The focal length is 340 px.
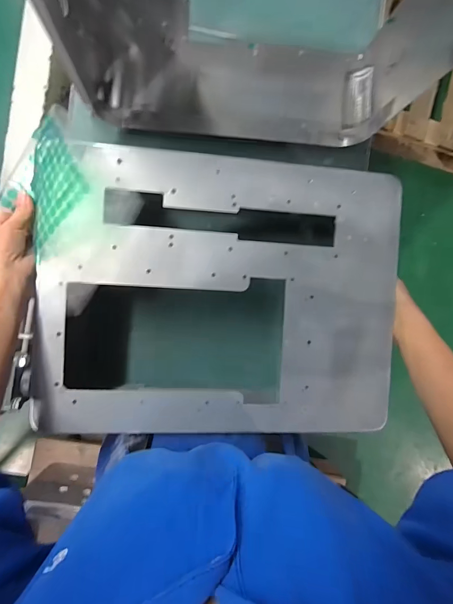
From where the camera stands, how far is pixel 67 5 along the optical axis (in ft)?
1.36

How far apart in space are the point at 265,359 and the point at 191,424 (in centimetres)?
16.1

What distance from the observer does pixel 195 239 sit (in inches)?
16.57

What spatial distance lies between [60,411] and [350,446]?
130.5 centimetres

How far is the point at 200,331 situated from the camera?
0.54 metres

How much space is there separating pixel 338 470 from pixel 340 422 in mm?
1133

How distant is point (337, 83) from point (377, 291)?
0.36 m

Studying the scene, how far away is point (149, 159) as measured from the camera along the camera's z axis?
413 mm

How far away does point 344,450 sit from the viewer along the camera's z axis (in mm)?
1401

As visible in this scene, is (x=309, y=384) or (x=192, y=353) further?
(x=192, y=353)

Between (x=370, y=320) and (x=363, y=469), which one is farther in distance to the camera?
(x=363, y=469)

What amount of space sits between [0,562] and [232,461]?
18.5cm

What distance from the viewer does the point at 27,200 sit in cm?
39.9

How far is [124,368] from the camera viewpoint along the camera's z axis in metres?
0.53

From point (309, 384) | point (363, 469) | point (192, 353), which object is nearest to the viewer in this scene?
point (309, 384)

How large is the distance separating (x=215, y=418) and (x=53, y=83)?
55.1cm

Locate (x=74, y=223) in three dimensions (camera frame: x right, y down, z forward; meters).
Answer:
(-0.179, -0.093, 0.399)

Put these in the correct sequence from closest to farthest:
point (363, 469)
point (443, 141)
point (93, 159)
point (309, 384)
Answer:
1. point (93, 159)
2. point (309, 384)
3. point (443, 141)
4. point (363, 469)

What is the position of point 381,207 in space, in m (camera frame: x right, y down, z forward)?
(0.207, -0.126, 0.452)

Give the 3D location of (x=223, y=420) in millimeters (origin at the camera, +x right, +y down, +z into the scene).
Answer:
(-4, 150, 427)

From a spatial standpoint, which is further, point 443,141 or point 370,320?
point 443,141

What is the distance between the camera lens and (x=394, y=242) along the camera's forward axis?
45.4 centimetres

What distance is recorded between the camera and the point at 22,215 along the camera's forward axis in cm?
39.4
